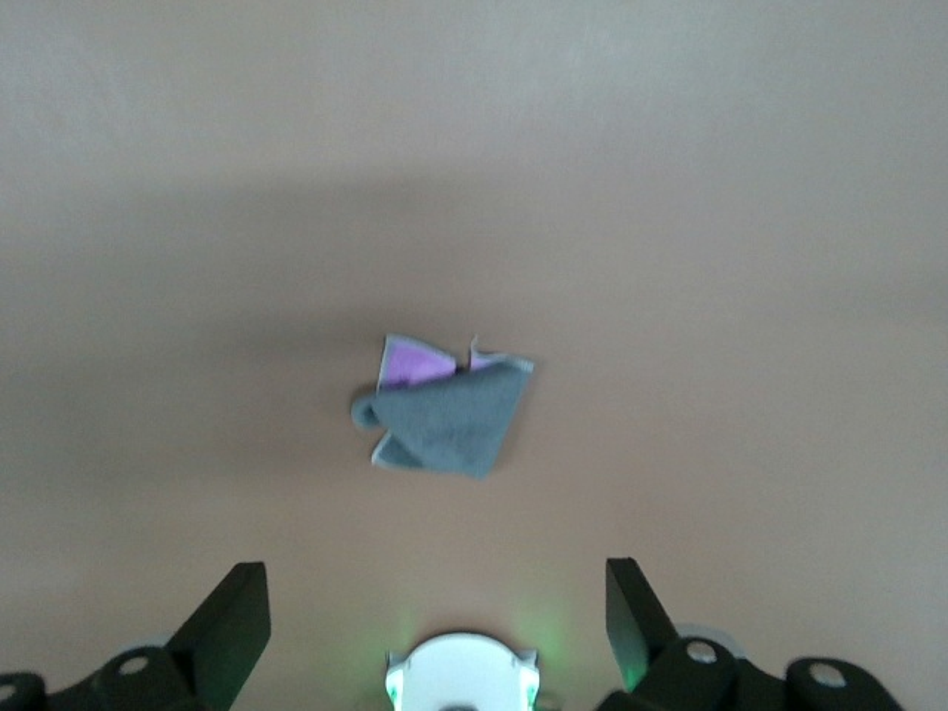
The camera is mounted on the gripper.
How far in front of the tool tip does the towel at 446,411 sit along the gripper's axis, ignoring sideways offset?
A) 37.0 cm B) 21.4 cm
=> A
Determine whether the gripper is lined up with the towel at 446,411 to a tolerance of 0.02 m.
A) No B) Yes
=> A
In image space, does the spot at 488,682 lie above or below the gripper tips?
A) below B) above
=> A
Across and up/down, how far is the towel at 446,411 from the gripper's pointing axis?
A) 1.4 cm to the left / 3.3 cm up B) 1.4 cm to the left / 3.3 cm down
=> B
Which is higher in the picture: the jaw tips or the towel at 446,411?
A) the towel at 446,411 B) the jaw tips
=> A
